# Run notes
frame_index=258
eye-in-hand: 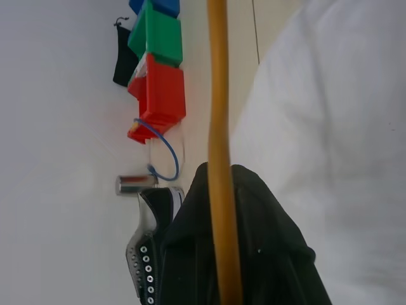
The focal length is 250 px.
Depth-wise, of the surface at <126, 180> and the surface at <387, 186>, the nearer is the surface at <387, 186>.
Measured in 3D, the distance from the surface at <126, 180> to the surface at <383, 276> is 19 inches.
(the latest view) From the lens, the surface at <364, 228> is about 7 inches away.
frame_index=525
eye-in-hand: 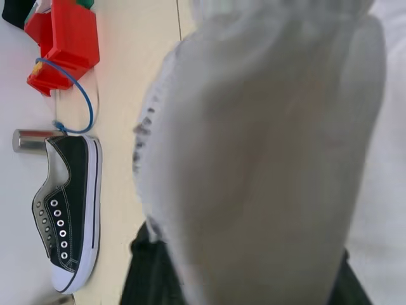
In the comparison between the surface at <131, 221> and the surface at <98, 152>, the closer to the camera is the surface at <131, 221>.
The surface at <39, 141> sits 19 inches from the camera.
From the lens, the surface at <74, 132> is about 20 inches away.
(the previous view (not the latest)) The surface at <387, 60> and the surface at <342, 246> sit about 5 inches from each other.
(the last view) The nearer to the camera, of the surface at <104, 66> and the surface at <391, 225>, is the surface at <391, 225>.
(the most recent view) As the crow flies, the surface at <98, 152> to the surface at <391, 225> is 16 inches.
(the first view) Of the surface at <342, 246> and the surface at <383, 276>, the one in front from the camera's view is the surface at <383, 276>.
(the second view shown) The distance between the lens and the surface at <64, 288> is 16 inches.
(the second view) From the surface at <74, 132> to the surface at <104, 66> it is 6 inches.
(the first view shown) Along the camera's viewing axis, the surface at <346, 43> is 8 inches out.
